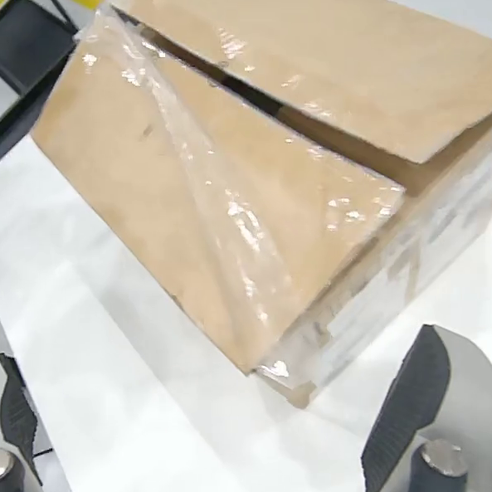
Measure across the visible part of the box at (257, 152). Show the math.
True size ~ 24.4 cm
Opposite edges: (144, 264), (406, 7)
Size in the image = sqrt((406 - 144)**2 + (264 - 7)**2) = 367 px
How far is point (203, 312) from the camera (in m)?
0.233
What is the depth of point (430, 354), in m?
0.090
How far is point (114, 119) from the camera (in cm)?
30.9
